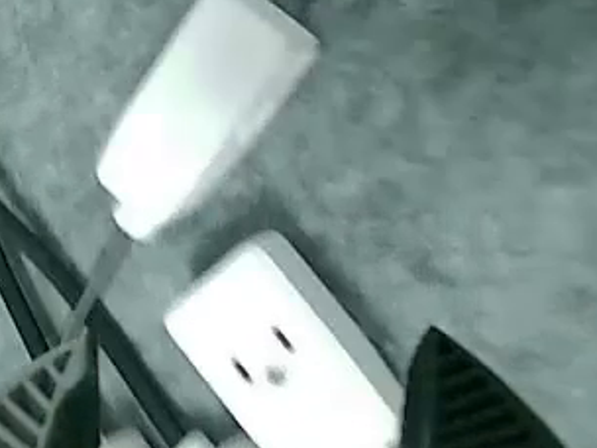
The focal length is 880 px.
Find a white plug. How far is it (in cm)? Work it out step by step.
Position in the image: (205, 107)
Opposite edges: (116, 220), (274, 5)
Size in the image = √((274 − 116)² + (220 − 5)²) = 267 px
Physical size ≈ 6.3 cm
Distance = focal length × physical size / size in the image = 880 × 6.3 / 267 = 20.8 cm
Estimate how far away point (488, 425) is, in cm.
10.6
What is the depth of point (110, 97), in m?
0.215
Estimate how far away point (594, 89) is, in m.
0.179
